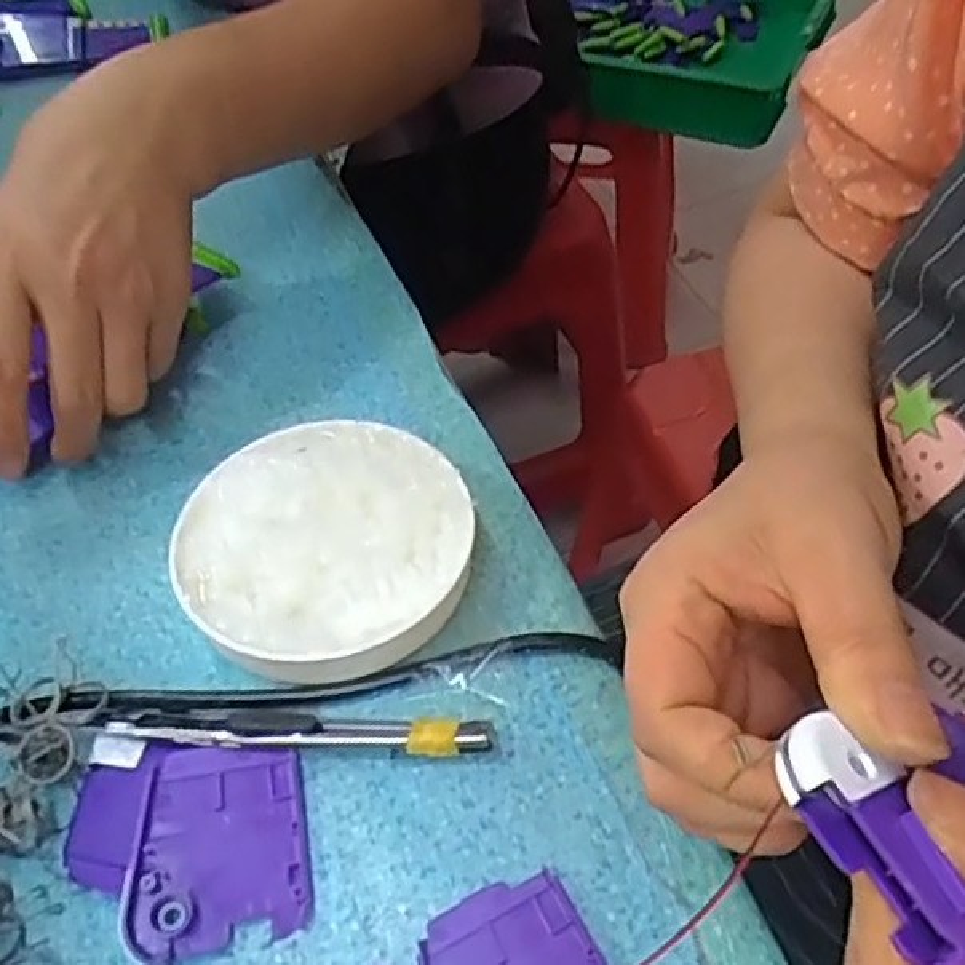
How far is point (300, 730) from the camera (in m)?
0.293
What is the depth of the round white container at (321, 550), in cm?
33.7
